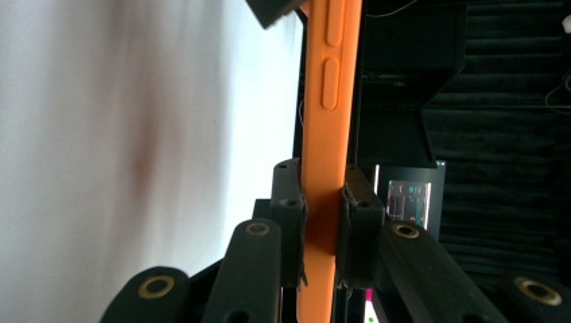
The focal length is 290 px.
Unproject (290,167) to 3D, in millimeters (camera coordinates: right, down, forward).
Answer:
(2, 2, 102)

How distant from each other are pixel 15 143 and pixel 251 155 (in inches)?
7.93

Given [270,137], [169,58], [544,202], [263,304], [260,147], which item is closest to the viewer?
[263,304]

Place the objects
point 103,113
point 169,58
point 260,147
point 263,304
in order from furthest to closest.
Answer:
point 260,147 → point 169,58 → point 103,113 → point 263,304

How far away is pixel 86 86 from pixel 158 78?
0.135 feet

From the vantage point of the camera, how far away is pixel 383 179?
1.570 m

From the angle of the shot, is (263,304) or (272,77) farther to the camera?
(272,77)

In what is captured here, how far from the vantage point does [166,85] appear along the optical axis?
14.8cm

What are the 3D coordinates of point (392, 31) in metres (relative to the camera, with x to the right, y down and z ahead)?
(0.435, -0.526, 1.180)

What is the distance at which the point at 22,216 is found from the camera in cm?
8.6

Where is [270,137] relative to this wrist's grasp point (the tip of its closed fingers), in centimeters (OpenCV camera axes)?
(-2.6, -3.3, 22.6)

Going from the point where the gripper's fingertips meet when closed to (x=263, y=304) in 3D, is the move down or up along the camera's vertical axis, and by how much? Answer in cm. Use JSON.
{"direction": "down", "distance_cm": 1.7}

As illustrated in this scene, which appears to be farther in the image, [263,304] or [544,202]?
[544,202]

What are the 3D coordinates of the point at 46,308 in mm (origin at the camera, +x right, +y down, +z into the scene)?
(-78, 48, 95)

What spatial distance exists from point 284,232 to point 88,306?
90 mm

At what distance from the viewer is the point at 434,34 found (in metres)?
1.140

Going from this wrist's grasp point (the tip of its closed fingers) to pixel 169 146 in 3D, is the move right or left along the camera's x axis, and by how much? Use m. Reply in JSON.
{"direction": "left", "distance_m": 0.070}

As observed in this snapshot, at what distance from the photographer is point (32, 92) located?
3.42 inches

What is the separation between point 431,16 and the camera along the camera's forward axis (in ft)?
3.748

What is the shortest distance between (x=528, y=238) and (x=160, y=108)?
7.747ft

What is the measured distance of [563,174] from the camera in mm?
1766

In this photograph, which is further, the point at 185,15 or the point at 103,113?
the point at 185,15

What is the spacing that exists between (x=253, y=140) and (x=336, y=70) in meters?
0.215

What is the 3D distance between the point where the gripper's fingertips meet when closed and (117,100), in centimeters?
8.3

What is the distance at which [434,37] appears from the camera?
114.0 cm

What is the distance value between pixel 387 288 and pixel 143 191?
115 mm

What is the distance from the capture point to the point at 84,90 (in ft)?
0.339
